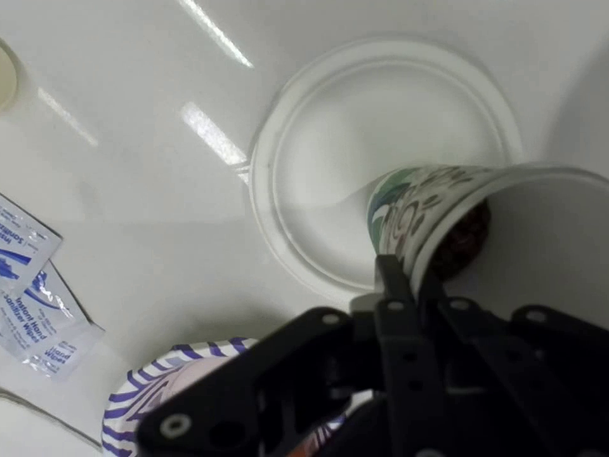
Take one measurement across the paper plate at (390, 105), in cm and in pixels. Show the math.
True span ~ 15.2 cm
Opposite edges: (266, 241), (471, 63)
Apparent span = sqrt((471 - 266)**2 + (241 - 63)**2) = 271 px
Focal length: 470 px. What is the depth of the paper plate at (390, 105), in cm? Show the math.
Distance from the camera = focal length * true span / apparent span = 470 * 15.2 / 271 = 26.4 cm
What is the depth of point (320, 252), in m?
0.280
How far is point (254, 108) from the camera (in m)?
0.260
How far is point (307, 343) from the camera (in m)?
0.109
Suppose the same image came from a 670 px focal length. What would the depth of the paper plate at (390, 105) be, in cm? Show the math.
Distance from the camera = focal length * true span / apparent span = 670 * 15.2 / 271 = 37.6 cm
